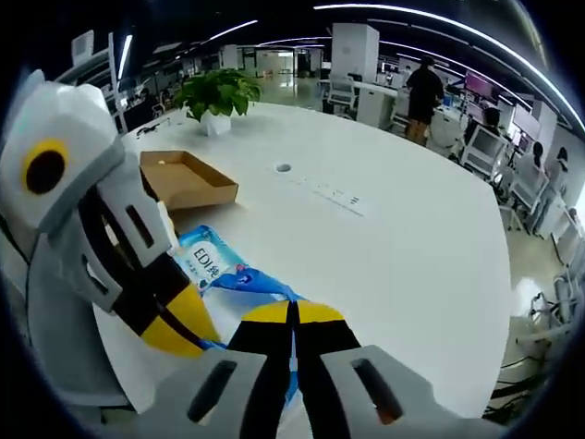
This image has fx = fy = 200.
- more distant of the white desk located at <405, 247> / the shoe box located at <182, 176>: the shoe box
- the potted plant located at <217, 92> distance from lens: 576 millimeters
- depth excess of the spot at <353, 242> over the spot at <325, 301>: 76 millimeters
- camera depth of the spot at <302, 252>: 327 millimeters
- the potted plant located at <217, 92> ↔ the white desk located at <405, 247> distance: 766 millimeters
